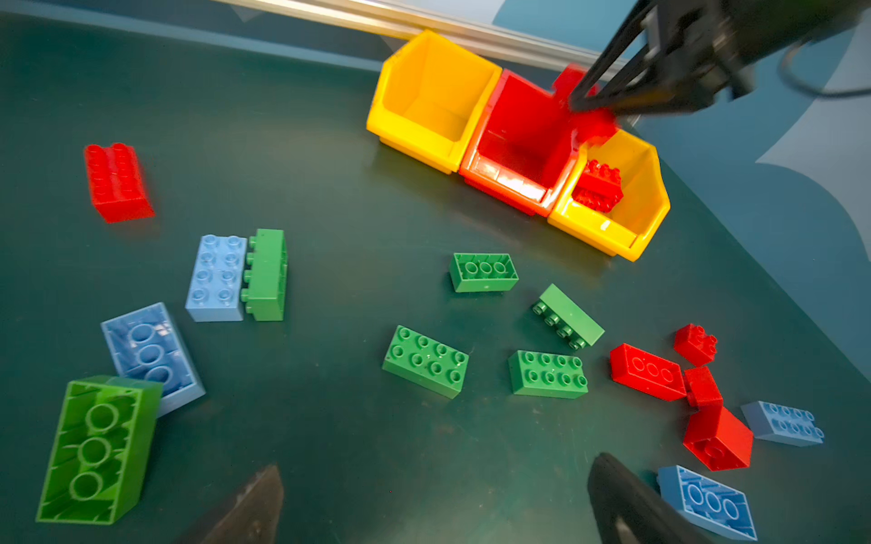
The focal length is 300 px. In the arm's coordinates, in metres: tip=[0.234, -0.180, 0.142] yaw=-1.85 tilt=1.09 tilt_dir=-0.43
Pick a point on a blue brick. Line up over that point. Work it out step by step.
Blue brick: pixel (146, 346)
Going straight down, the gripper lands at: (368, 502)
Error right in the image ≈ -0.150 m
Error up in the image ≈ 0.077 m
Image right, in the arm's axes = (cos(yaw), sin(yaw)) = (cos(-1.85), sin(-1.85)) = (-0.276, -0.961)
Image up, in the arm's axes = (-sin(yaw), cos(yaw)) = (0.961, -0.276)
Move = error right × image right + error up × image up = -0.150 × (-0.276, -0.961) + 0.077 × (0.961, -0.276) = (0.115, 0.123) m
Target = tip + move = (0.234, -0.180) + (0.115, 0.123) = (0.349, -0.057) m
Distance to move = √(0.115² + 0.123²) = 0.168 m
Lined up before moving (within 0.02 m)? 0.168 ≥ 0.02, so no
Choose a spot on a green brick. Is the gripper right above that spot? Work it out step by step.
Green brick: pixel (418, 359)
Going straight down, the gripper lands at: (368, 502)
Error right in the image ≈ 0.027 m
Error up in the image ≈ 0.087 m
Image right, in the arm's axes = (cos(yaw), sin(yaw)) = (cos(-1.85), sin(-1.85)) = (-0.276, -0.961)
Image up, in the arm's axes = (-sin(yaw), cos(yaw)) = (0.961, -0.276)
Move = error right × image right + error up × image up = 0.027 × (-0.276, -0.961) + 0.087 × (0.961, -0.276) = (0.076, -0.050) m
Target = tip + move = (0.234, -0.180) + (0.076, -0.050) = (0.310, -0.230) m
Distance to move = √(0.076² + (-0.050)²) = 0.091 m
Lined up (within 0.02 m)? 0.091 ≥ 0.02, so no
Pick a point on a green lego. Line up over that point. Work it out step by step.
Green lego: pixel (545, 375)
Going straight down, the gripper lands at: (368, 502)
Error right in the image ≈ 0.138 m
Error up in the image ≈ 0.085 m
Image right, in the arm's axes = (cos(yaw), sin(yaw)) = (cos(-1.85), sin(-1.85)) = (-0.276, -0.961)
Image up, in the arm's axes = (-sin(yaw), cos(yaw)) = (0.961, -0.276)
Move = error right × image right + error up × image up = 0.138 × (-0.276, -0.961) + 0.085 × (0.961, -0.276) = (0.044, -0.156) m
Target = tip + move = (0.234, -0.180) + (0.044, -0.156) = (0.278, -0.336) m
Distance to move = √(0.044² + (-0.156)²) = 0.162 m
Lined up before moving (within 0.02 m)? 0.162 ≥ 0.02, so no
